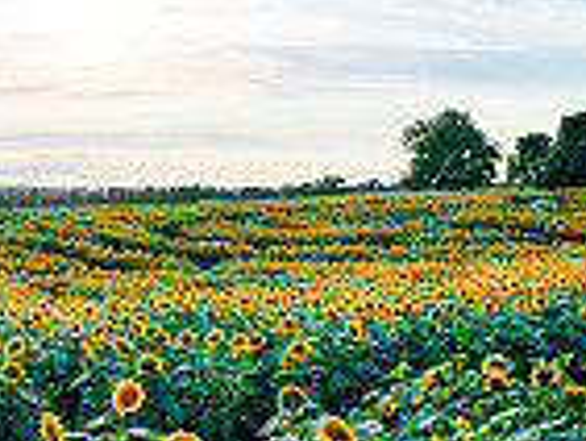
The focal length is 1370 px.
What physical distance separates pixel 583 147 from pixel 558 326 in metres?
72.5

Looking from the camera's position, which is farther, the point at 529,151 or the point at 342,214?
the point at 529,151

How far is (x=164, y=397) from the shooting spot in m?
7.42

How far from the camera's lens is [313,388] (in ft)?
26.8

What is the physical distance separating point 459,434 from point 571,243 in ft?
119

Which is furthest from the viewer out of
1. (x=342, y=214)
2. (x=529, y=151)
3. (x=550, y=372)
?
(x=529, y=151)

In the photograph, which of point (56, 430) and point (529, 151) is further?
point (529, 151)

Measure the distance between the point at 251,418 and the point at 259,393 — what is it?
15 cm

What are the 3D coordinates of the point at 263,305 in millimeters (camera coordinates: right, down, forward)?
(-302, 671, 11193)

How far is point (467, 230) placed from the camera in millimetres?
44387

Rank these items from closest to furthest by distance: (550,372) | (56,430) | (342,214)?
(56,430) < (550,372) < (342,214)

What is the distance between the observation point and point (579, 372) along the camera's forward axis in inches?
423

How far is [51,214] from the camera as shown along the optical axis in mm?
47436

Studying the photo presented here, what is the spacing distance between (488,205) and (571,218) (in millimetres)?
5549

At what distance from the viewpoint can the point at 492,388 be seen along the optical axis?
694 centimetres

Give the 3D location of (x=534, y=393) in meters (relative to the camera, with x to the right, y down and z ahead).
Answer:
(0.88, 0.69, 6.01)

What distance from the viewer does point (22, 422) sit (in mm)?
7131

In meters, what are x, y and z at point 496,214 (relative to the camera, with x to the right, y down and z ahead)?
(6.08, -0.21, 49.19)

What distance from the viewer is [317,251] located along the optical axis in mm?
37543

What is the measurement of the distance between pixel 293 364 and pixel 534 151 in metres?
79.8

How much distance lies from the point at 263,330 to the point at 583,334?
9.08 feet

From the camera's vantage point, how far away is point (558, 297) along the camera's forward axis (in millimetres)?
12017
